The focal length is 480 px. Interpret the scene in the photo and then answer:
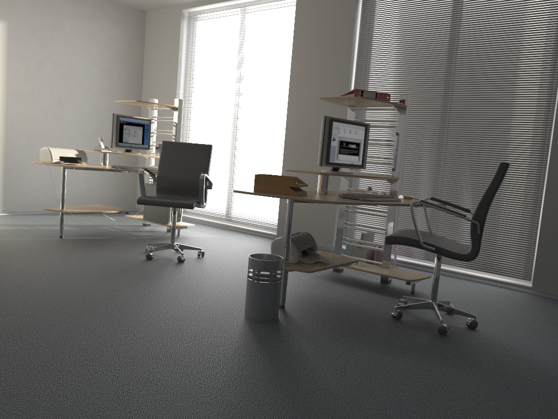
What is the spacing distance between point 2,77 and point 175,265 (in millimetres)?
3627

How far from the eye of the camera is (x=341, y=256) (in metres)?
3.59

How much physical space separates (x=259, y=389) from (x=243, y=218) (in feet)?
14.2

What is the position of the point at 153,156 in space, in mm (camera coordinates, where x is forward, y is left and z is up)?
(5933, 1542, 646)

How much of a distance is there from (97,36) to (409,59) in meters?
4.33

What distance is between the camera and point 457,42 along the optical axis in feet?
14.9

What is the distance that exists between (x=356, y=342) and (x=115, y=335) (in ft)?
4.16

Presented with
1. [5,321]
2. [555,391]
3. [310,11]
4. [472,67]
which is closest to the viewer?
[555,391]

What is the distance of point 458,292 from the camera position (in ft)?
13.0

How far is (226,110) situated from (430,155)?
117 inches

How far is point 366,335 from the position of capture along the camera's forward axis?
276 centimetres

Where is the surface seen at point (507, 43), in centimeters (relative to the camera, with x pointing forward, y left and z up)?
(428, -202, 146)

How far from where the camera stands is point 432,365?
2406 millimetres

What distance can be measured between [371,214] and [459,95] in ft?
4.89

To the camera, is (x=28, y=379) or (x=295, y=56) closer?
(x=28, y=379)

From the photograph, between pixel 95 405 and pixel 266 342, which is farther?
pixel 266 342

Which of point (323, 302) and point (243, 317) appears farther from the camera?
point (323, 302)

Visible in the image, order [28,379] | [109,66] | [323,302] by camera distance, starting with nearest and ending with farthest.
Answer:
[28,379]
[323,302]
[109,66]

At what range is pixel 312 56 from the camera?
17.9 ft

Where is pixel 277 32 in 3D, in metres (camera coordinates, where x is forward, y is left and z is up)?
(5.86, 0.02, 2.14)

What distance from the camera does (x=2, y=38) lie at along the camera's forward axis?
575cm

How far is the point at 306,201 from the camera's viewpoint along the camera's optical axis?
3.12 metres

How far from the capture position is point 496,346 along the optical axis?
9.04 ft
